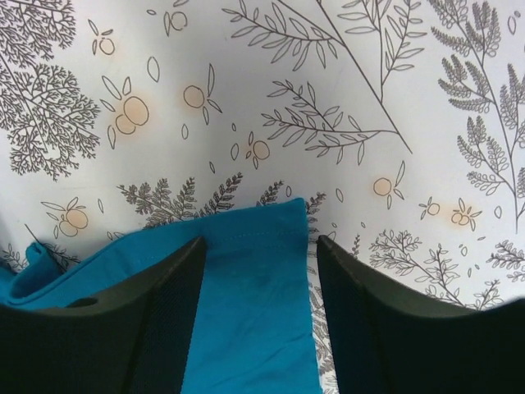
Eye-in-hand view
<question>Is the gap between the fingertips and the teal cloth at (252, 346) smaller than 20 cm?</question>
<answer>yes</answer>
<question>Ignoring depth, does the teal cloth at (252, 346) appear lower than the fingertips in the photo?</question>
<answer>yes</answer>
